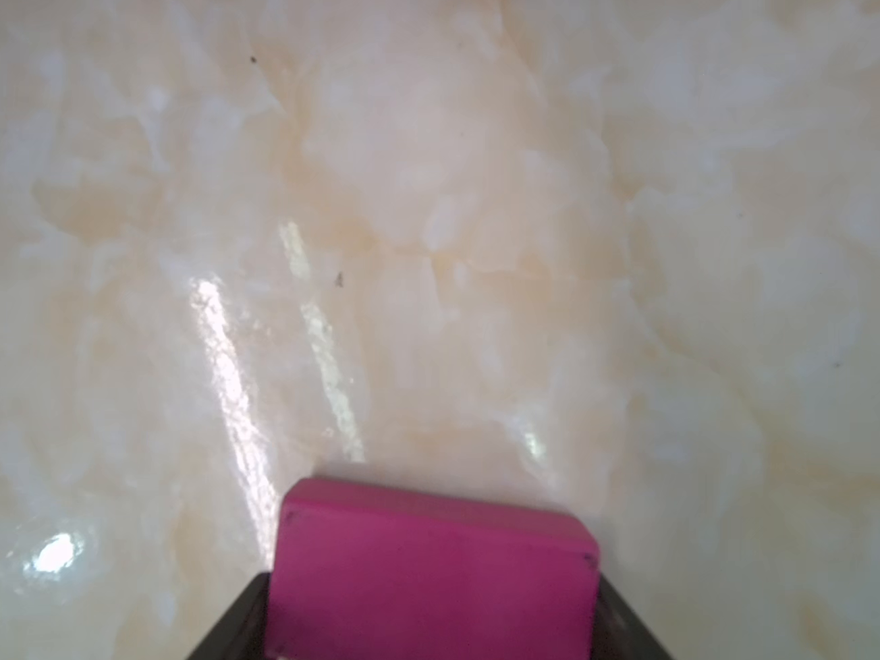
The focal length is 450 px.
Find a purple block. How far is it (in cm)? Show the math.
Location: (419, 587)
Endpoints: (275, 565), (593, 612)
Size in the image = √((593 − 275)² + (612 − 565)²) = 321 px
Actual size ≈ 5.9 cm
Distance = focal length × actual size / size in the image = 450 × 5.9 / 321 = 8.3 cm
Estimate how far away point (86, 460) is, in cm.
10.2
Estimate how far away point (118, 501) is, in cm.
10.1
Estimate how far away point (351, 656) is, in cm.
8.3
